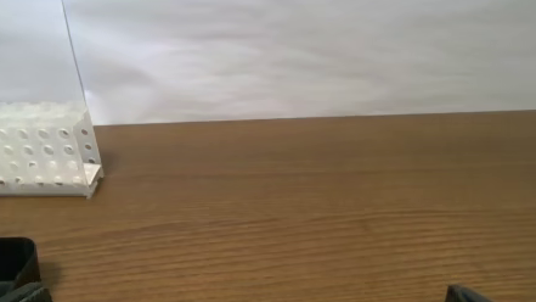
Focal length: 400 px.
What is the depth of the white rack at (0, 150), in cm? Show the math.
Actual size ≈ 10.3 cm
Edges: (3, 195), (4, 104)
Size in pixels = sqrt((4 - 3)^2 + (195 - 104)^2) = 91 px
Depth = focal length * actual size / size in pixels = 400 * 10.3 / 91 = 45.3 cm
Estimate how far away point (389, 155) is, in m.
0.522
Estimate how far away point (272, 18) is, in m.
0.549
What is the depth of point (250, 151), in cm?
53.4
